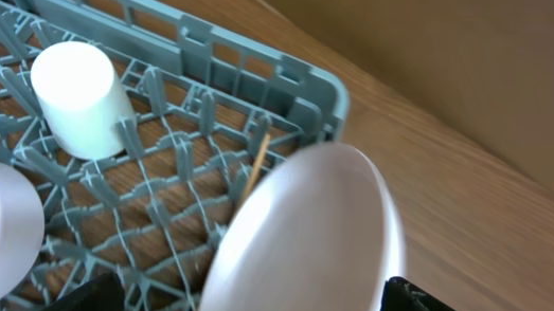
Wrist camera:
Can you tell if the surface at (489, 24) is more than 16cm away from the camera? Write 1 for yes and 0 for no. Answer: 1
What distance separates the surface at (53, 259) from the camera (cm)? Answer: 28.5cm.
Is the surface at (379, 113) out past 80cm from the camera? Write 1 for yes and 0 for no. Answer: 0
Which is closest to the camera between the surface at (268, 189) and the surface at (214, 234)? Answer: The surface at (268, 189).
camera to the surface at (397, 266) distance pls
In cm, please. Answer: 16.5cm.
